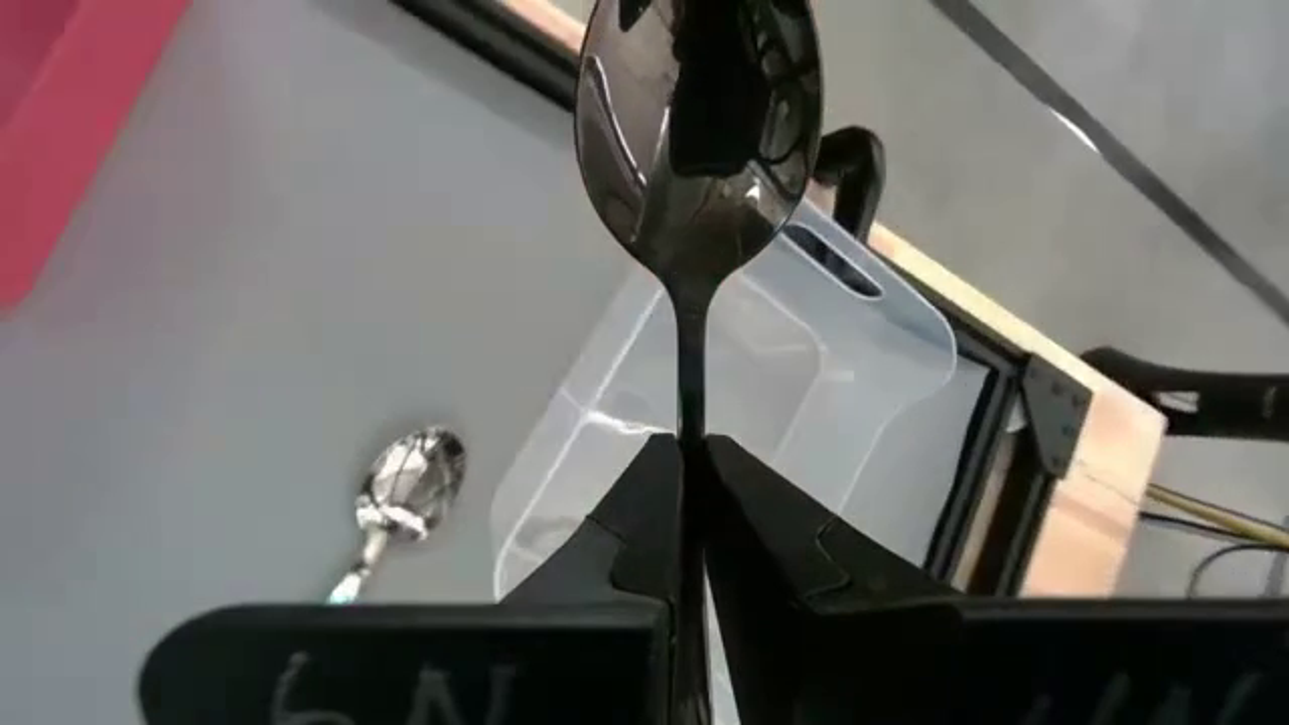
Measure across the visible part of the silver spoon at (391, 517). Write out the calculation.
True span ≈ 3.4 cm
Opposite edges: (355, 502), (427, 533)
Apparent span = √((427 - 355)² + (533 - 502)²) = 78 px
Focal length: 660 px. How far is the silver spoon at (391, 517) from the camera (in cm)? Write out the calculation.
Depth = focal length · true span / apparent span = 660 · 3.4 / 78 = 28.8 cm
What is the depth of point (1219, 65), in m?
1.901
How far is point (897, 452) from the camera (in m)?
0.377
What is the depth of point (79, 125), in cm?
25.1
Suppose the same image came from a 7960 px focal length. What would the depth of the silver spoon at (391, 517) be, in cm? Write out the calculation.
Depth = focal length · true span / apparent span = 7960 · 3.4 / 78 = 347.0 cm
